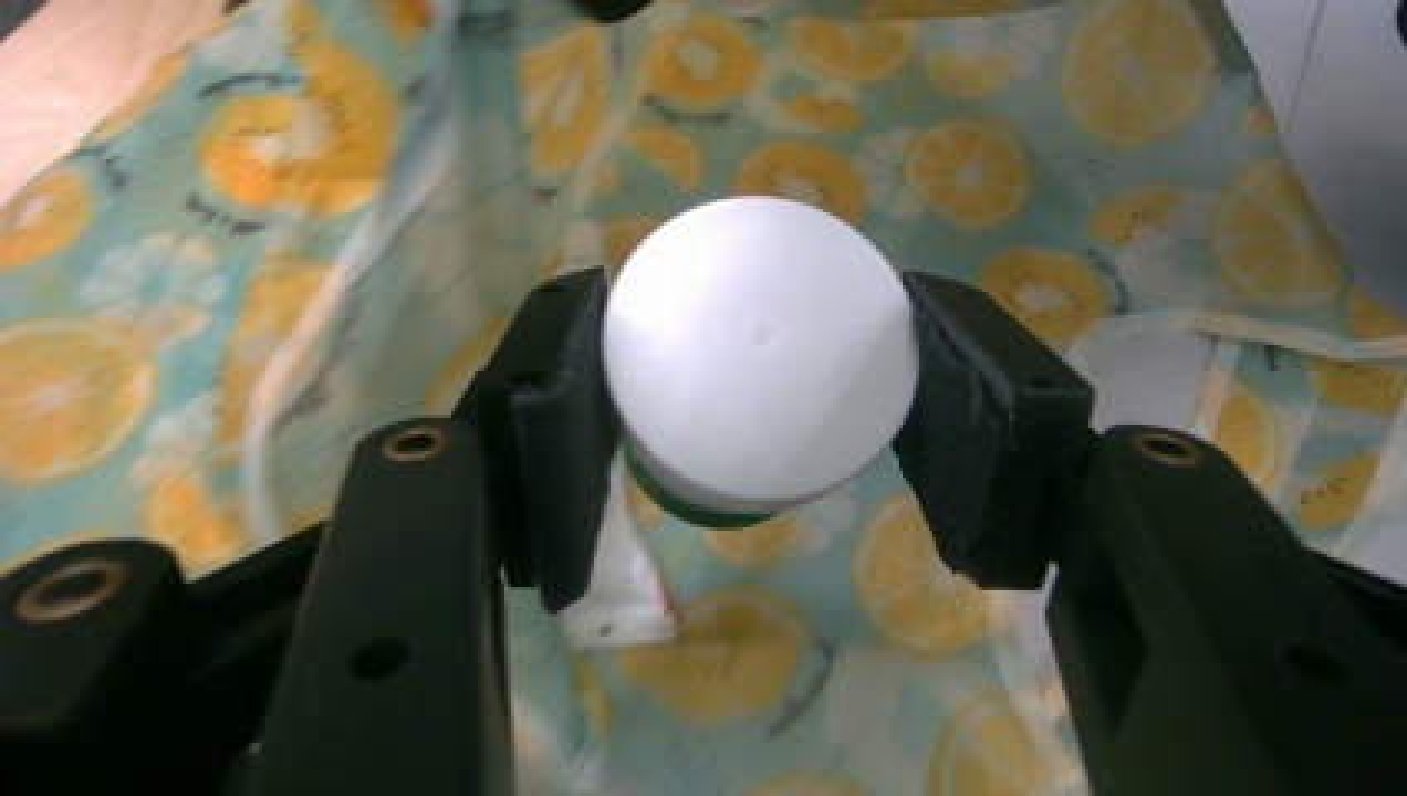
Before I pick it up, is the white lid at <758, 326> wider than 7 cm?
No.
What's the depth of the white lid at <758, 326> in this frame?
Depth: 0.083 m.
